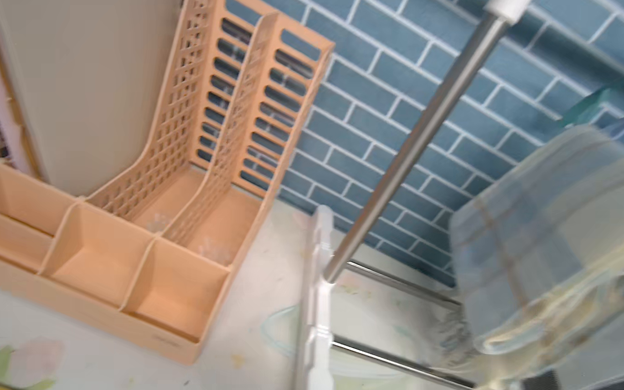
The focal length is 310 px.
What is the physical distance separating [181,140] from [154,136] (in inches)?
3.63

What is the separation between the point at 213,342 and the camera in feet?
1.110

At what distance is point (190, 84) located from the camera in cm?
45.6

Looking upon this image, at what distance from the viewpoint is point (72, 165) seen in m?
0.337

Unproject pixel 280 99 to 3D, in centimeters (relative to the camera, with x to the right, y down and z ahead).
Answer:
(-5.2, -14.1, 52.1)

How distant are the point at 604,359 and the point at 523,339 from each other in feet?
0.297

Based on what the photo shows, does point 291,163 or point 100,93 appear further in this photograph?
point 291,163

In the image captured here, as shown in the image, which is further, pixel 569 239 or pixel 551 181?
pixel 551 181

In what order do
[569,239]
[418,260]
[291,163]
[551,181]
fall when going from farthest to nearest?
[418,260]
[291,163]
[551,181]
[569,239]

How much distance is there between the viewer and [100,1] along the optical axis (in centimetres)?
32.6

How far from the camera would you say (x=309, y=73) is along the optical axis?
500 millimetres

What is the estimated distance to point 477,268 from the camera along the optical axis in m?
0.348

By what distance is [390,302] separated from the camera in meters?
0.526

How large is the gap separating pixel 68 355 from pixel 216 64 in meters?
0.408

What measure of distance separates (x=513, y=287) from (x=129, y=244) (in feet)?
1.294

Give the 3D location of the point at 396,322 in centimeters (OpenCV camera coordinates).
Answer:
(14.2, 20.3, 49.4)

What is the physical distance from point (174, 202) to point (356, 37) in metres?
0.361

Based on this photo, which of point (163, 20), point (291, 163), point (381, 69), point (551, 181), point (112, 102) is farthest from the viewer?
point (291, 163)

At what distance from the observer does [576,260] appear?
0.267 metres

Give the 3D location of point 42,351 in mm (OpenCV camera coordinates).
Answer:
(-250, 136, 264)

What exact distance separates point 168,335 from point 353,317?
0.279 meters

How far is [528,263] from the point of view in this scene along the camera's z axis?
302 mm

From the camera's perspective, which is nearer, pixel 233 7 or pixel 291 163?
pixel 233 7
